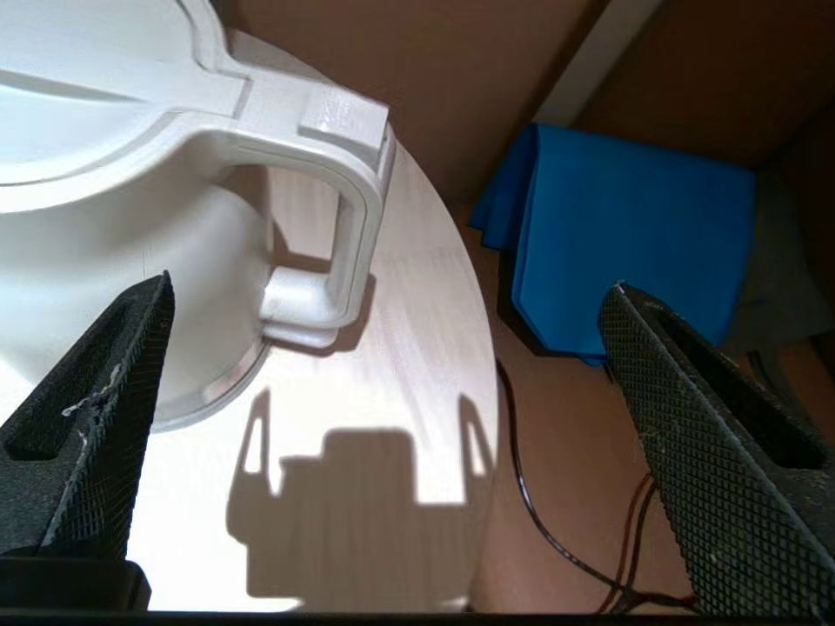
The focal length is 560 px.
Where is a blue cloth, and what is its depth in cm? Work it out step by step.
Pixel: (628, 226)
Endpoints: (470, 222), (742, 281)
Apparent size = √((742 - 470)² + (281 - 222)²) = 278 px
True size ≈ 32.1 cm
Depth = focal length × true size / apparent size = 560 × 32.1 / 278 = 64.7 cm
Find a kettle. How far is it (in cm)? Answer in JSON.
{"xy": [19, 131], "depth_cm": 14.2}
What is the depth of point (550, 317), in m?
0.615
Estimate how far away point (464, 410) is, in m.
0.299
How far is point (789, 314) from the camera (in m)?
0.651
